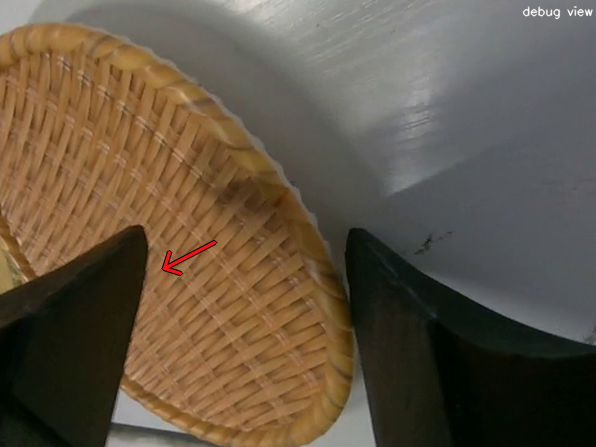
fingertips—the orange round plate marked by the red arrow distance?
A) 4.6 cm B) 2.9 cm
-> A) 4.6 cm
